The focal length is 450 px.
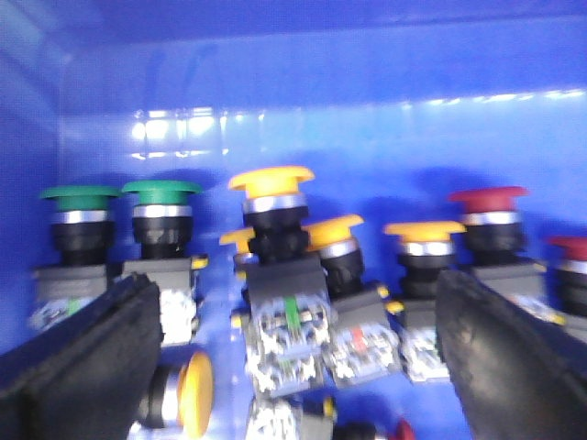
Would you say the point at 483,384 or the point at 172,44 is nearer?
the point at 483,384

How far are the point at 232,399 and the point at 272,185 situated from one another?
0.12 m

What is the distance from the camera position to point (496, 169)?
0.829 feet

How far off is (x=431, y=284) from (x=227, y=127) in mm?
138

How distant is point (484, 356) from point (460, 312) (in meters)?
0.01

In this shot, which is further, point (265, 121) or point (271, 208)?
point (265, 121)

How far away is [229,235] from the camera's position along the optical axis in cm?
21.8

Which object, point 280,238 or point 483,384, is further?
point 280,238

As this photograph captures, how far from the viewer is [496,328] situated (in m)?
0.08

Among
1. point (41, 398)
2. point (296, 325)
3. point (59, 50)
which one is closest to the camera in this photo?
point (41, 398)

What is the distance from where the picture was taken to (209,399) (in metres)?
0.22

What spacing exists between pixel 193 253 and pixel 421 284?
11.9 centimetres

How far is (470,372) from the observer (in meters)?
0.09

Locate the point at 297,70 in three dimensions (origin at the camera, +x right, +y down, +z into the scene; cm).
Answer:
(0.2, -7.6, 26.3)

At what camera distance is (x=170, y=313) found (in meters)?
0.21

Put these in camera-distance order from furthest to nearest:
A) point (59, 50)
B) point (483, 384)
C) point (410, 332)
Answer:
point (59, 50) > point (410, 332) > point (483, 384)

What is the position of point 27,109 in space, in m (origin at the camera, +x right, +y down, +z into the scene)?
(-0.132, -0.044, 0.223)

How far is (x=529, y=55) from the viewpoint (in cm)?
26.5

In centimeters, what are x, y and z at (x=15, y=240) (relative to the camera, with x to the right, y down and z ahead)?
(-12.7, 1.9, 20.7)

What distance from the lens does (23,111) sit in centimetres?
22.0

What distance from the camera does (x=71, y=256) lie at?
21.6 cm

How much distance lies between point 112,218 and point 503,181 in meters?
0.21

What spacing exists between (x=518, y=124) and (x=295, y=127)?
0.416ft
